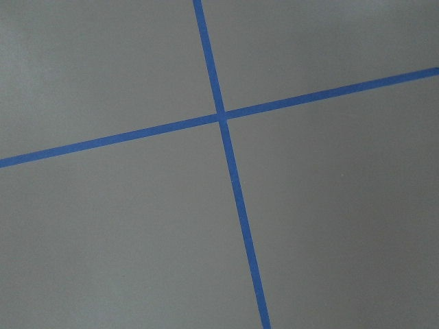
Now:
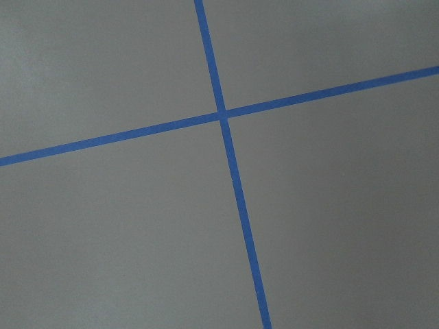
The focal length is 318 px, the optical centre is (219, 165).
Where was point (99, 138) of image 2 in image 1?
[99, 140]
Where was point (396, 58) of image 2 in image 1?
[395, 59]
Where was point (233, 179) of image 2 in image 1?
[232, 181]
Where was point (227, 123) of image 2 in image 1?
[226, 125]
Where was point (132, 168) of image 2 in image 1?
[132, 169]
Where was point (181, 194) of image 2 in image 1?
[180, 195]
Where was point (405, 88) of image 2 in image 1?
[404, 89]
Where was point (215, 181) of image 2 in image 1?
[214, 182]
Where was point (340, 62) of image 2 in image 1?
[339, 63]
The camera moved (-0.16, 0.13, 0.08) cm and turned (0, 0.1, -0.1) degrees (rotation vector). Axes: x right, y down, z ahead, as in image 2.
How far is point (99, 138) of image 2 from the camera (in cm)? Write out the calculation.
Same point in image 1: (99, 140)
Lens distortion: small
Without the rotation = (99, 140) rotated by (0, -0.1, 0.1) degrees = (98, 140)
Parallax in y = 140 - 138 = 2 px, too small to triangulate
Depth ≈ 38.2 cm
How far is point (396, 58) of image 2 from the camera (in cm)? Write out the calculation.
Same point in image 1: (395, 59)
Lens distortion: small
Without the rotation = (395, 59) rotated by (0, -0.1, 0.1) degrees = (394, 59)
Parallax in x = 394 - 396 = -2 px, too small to triangulate
Depth ≈ 37.9 cm
